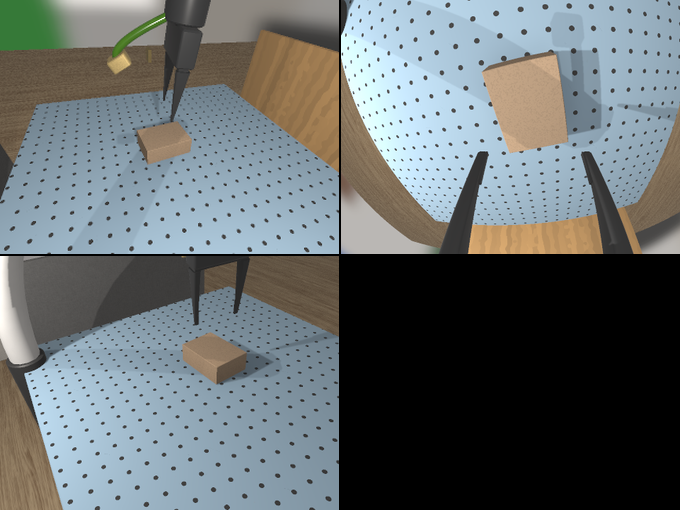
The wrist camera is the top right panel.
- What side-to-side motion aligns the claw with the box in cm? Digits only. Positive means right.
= -0.6
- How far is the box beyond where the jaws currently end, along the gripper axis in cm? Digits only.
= 7.3
